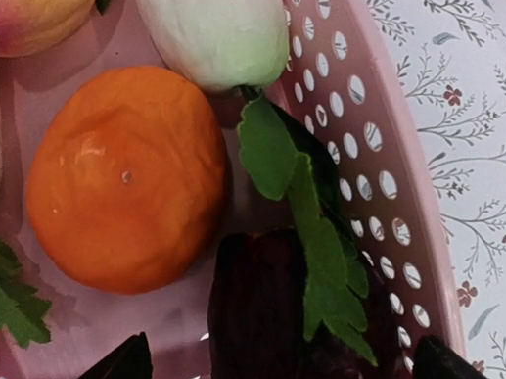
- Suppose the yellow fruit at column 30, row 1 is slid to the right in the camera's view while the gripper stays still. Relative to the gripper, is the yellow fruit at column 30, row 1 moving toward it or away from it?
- Toward it.
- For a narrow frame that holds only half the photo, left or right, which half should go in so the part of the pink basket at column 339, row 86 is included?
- Right.
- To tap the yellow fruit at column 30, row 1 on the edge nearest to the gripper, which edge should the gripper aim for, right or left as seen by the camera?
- Right.
